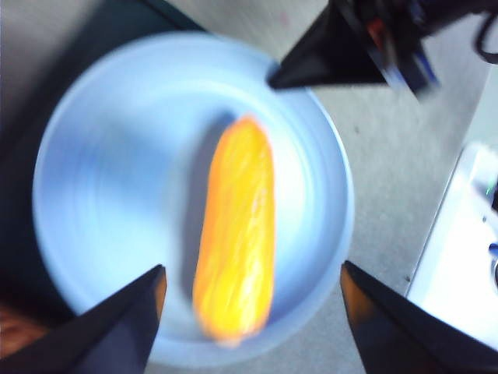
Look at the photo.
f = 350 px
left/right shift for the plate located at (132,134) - 0.088 meters left.
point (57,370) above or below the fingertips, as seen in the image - Below.
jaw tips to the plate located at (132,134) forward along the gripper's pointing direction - 0.143 meters.
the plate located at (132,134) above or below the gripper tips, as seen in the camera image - Above.
